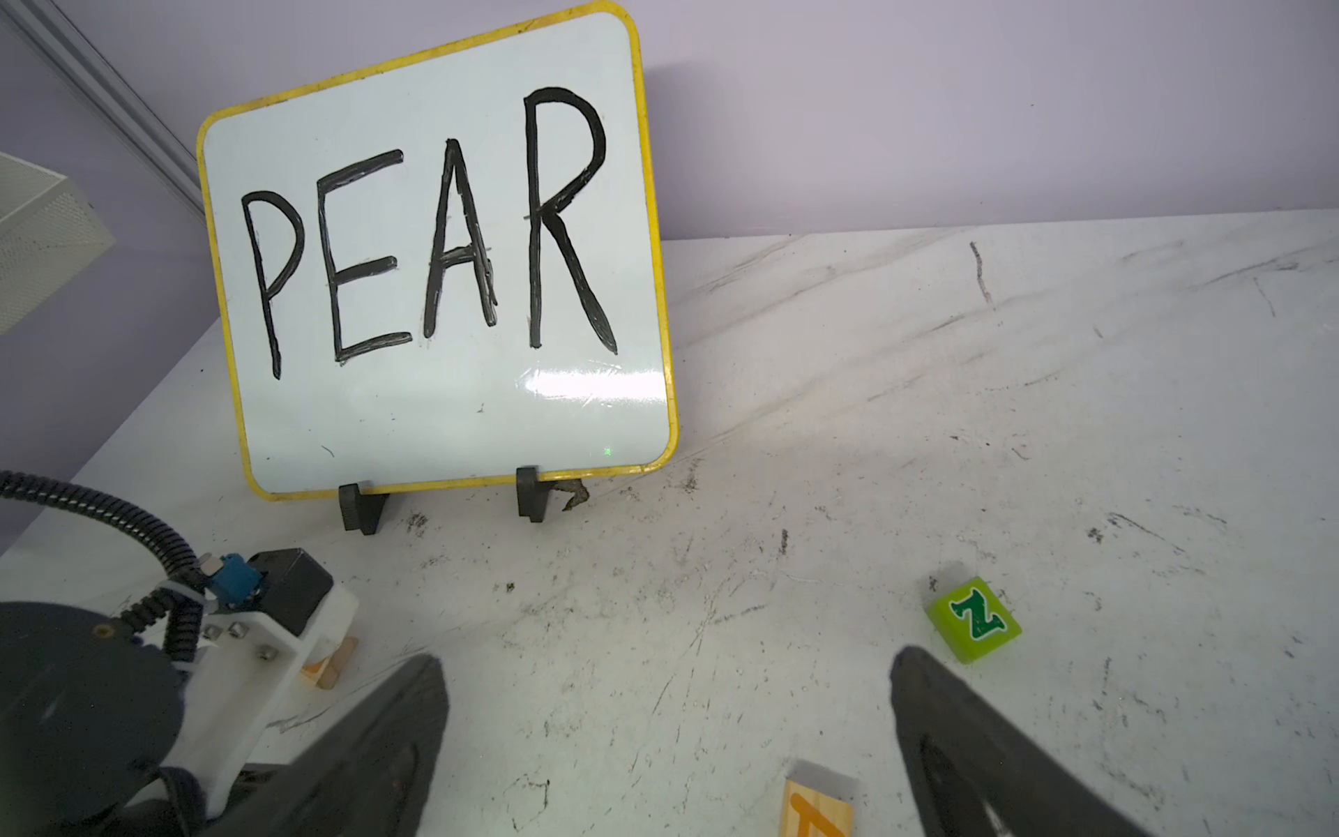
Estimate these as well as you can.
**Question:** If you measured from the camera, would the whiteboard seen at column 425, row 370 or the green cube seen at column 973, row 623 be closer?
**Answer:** The nearer one is the green cube.

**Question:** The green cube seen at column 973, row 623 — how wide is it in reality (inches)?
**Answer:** Around 1.3 in across.

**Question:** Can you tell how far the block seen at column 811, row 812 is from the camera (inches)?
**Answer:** 8.4 in or so.

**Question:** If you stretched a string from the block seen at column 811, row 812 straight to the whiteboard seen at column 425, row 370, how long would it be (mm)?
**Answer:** About 332 mm, straight-line.

